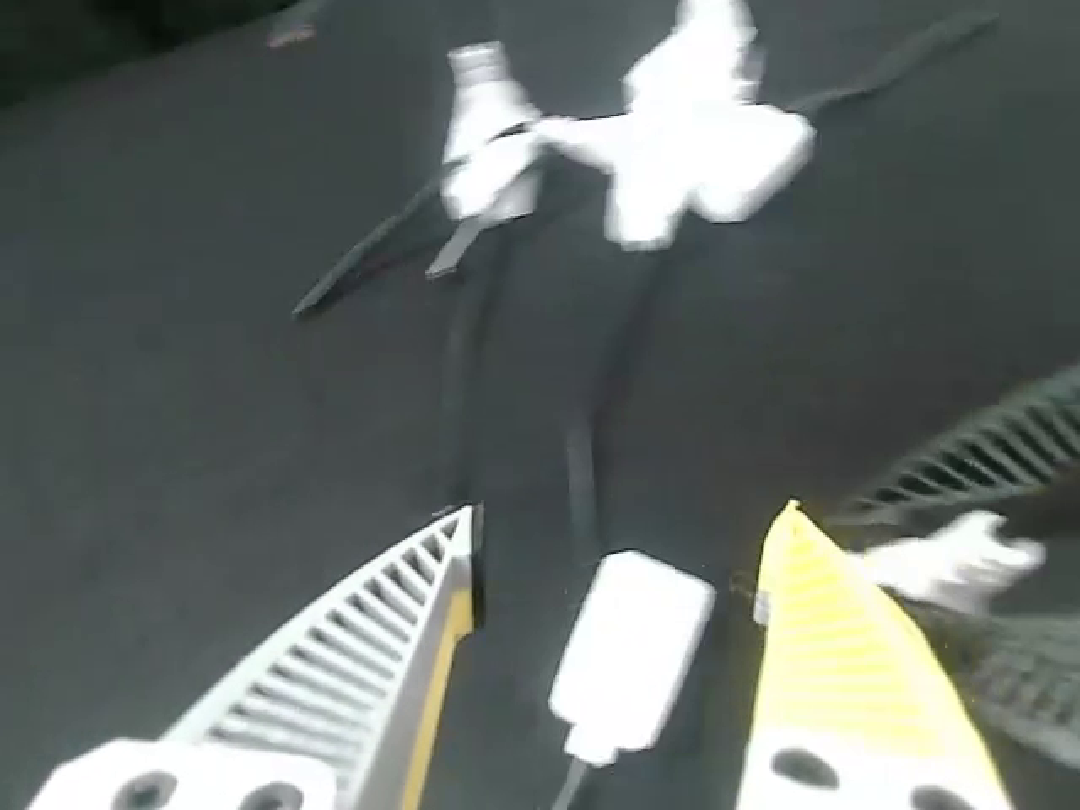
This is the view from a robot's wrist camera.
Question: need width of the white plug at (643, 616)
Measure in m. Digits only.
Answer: 0.034

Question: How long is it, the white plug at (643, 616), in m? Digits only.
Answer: 0.061

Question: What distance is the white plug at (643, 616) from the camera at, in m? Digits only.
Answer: 0.230

